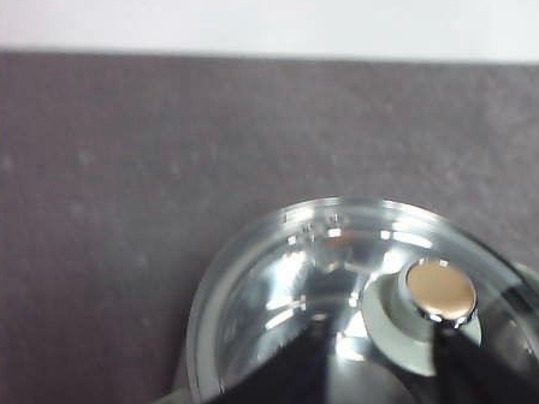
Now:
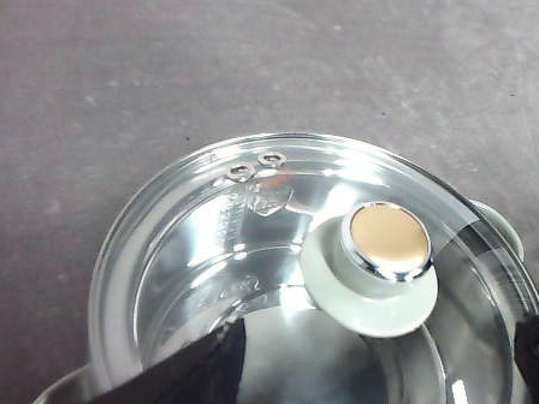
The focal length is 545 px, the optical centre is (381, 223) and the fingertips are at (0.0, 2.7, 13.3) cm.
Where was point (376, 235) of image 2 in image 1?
[429, 287]
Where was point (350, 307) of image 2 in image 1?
[405, 349]
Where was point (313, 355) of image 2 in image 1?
[365, 400]
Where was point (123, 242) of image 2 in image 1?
[213, 288]
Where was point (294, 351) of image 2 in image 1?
[348, 396]
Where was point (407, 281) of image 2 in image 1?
[454, 328]
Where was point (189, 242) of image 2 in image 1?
[263, 292]
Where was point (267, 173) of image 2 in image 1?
[332, 233]
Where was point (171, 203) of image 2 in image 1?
[251, 257]
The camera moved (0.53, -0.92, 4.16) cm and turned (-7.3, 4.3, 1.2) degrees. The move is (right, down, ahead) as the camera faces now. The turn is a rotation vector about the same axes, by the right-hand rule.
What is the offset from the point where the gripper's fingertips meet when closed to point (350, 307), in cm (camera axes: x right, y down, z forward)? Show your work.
Match in image 1: (405, 349)
Lens distortion: small
Corrected for the turn = (405, 349) rotated by (7.3, -4.3, -1.2) degrees = (366, 277)
Shift in y = 277 − 307 = -30 px
Pixels from centre = 277 − 223 = 54 px
Depth = (focal length × move down − pixels from centre × move ahead) ÷ shift = (545 × (-0.92) − 54 × 4.16) ÷ (-30) = (-501.4 − 224.64) ÷ (-30) = -726.04 ÷ (-30) = 24.2 cm
Right of the camera = (x − centre x) × depth ÷ focal length = (350 − 381) × 24.2 ÷ 545 = -1.4 cm
Down from the camera = (y − centre y) × depth ÷ focal length = (307 − 223) × 24.2 ÷ 545 = 3.7 cm
From the fingertips = (right, down, depth) − fingertips = (-1.4, 3.7, 24.2) − (0.0, 2.7, 13.3) = (-1.4, 1.0, 10.9) cm
Is that point where the fingertips would close? no
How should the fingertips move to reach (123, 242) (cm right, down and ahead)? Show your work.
Match in image 1: (213, 288)
Lens distortion: small
Corrected for the turn = (213, 288) rotated by (7.3, -4.3, -1.2) degrees = (169, 223)
Shift in x = 169 − 123 = 46 px
Pixels from centre = 169 − 381 = -212 px
Depth = (focal length × move right − pixels from centre × move ahead) ÷ shift = (545 × 0.53 − (-212) × 4.16) ÷ 46 = (288.85 − (-881.92)) ÷ 46 = 1170.77 ÷ 46 = 25.5 cm
Right of the camera = (x − centre x) × depth ÷ focal length = (123 − 381) × 25.5 ÷ 545 = -12.1 cm
Down from the camera = (y − centre y) × depth ÷ focal length = (242 − 223) × 25.5 ÷ 545 = 0.9 cm
From the fingertips = (right, down, depth) − fingertips = (-12.1, 0.9, 25.5) − (0.0, 2.7, 13.3) = (-12.1, -1.8, 12.2) cm
Is that point where the fingertips would close? no
